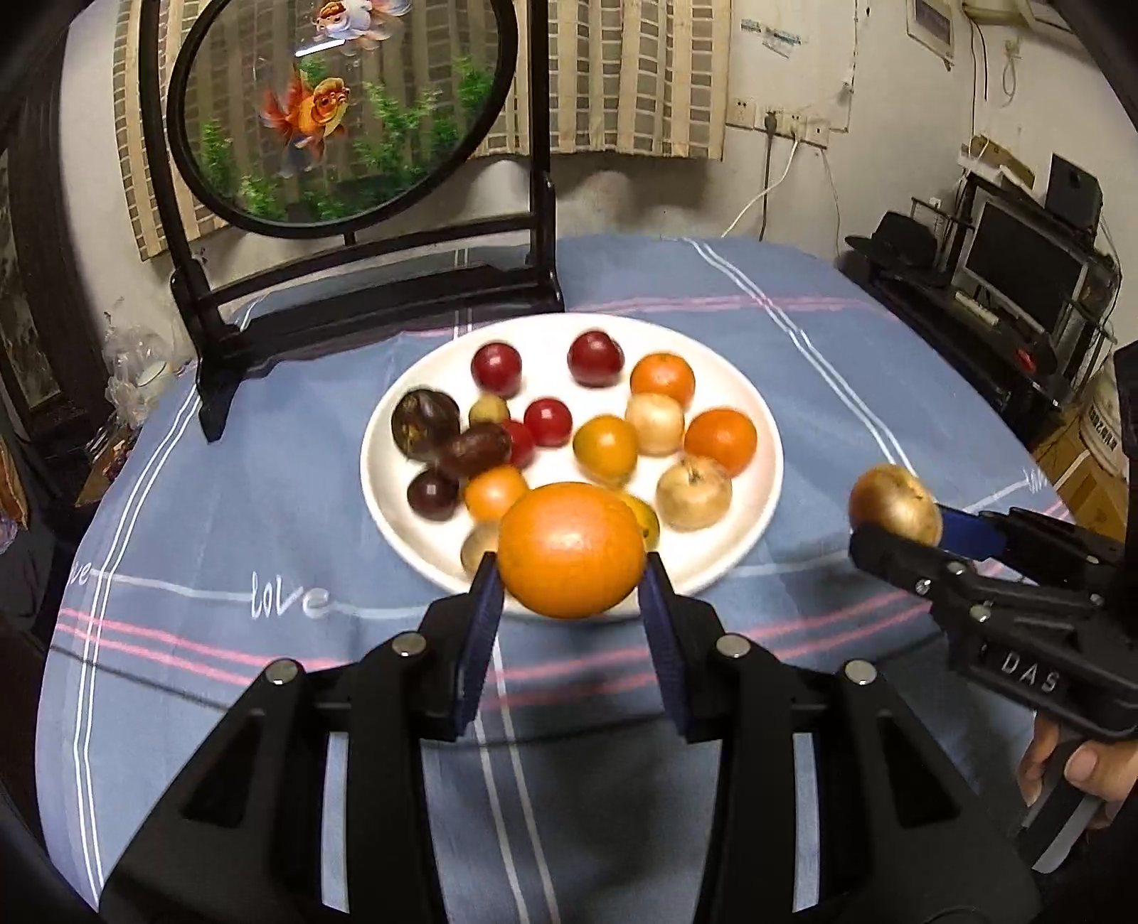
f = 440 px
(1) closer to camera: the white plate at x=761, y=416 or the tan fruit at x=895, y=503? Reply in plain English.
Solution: Looking at the white plate at x=761, y=416 and the tan fruit at x=895, y=503, what sits nearer the lens is the tan fruit.
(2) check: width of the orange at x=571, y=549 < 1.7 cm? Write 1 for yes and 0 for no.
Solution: 0
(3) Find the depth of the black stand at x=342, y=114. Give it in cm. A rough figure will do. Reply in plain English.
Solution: The depth of the black stand at x=342, y=114 is 23 cm.
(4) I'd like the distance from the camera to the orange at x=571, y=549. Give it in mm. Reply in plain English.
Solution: The depth of the orange at x=571, y=549 is 102 mm.
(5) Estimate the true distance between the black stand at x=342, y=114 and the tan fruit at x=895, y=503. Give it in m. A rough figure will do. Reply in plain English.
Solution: The real-world distance between the black stand at x=342, y=114 and the tan fruit at x=895, y=503 is approximately 0.42 m.
